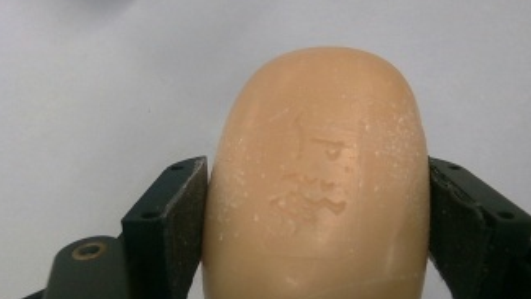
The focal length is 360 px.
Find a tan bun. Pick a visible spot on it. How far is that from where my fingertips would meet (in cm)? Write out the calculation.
Where the fingertips would meet: pixel (305, 176), depth: about 10.8 cm
Tan bun: pixel (316, 216), depth: about 7.9 cm
Forward = object depth - fingertip depth = 7.9 - 10.8 = -2.9 cm
Right of the fingertips: about 0.1 cm
Down from the fingertips: about 1.0 cm
Total distance = sqrt(forward^2 + right^2 + down^2) = sqrt((-2.9)^2 + 0.1^2 + 1.0^2) = 3.1 cm
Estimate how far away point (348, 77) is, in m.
0.092
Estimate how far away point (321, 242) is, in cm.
7.7
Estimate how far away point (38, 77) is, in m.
0.199
